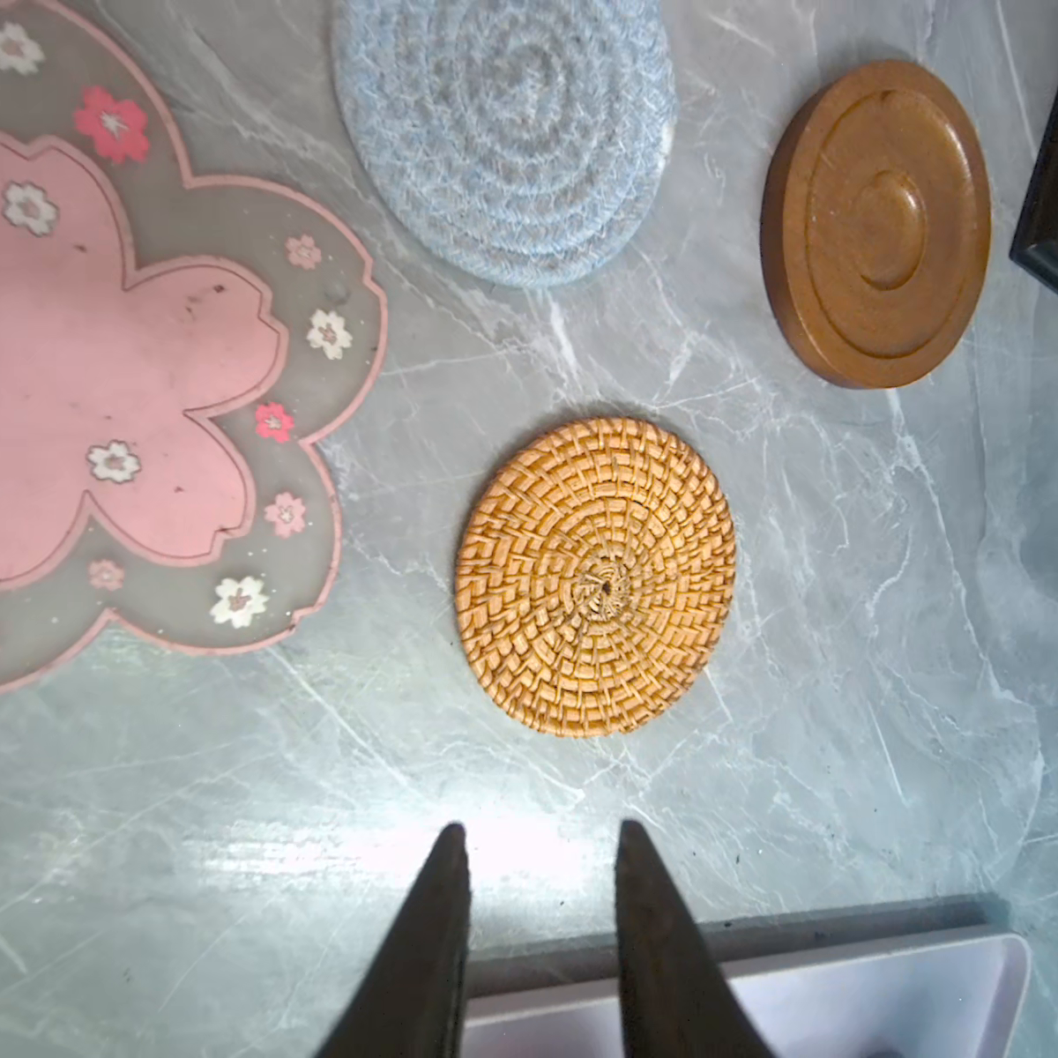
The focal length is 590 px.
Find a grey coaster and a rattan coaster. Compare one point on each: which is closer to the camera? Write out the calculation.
Grey coaster: pixel (508, 104), depth ≈ 17.0 cm
Rattan coaster: pixel (596, 553), depth ≈ 20.4 cm
Compare the depths: 17.0 < 20.4
Closer to the camera: grey coaster
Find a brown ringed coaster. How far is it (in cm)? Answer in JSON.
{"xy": [878, 226], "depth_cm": 22.7}
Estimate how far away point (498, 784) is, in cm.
20.9
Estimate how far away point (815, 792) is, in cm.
26.9
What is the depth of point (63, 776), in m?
0.159
